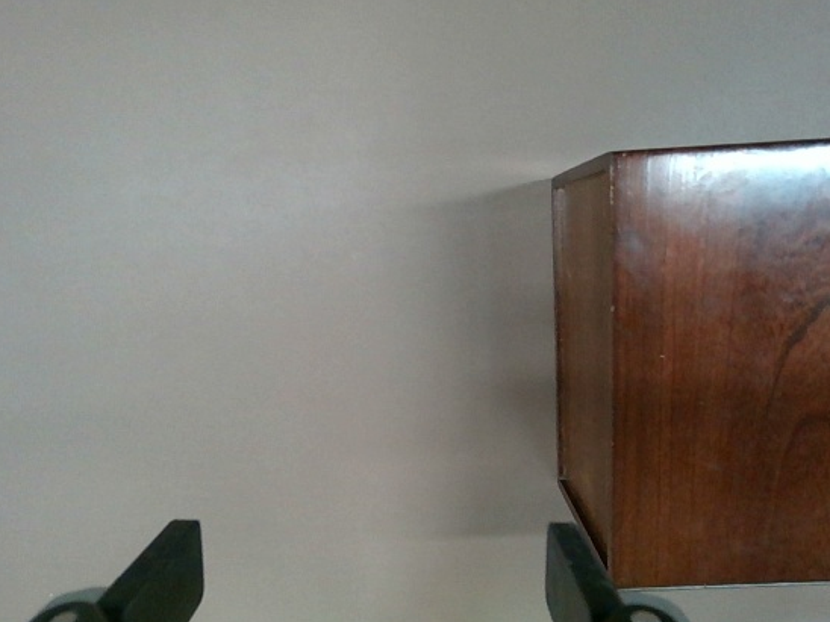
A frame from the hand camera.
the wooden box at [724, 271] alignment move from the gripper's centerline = Right by 9.4in, up by 3.3in.
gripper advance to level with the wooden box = 10.6in.
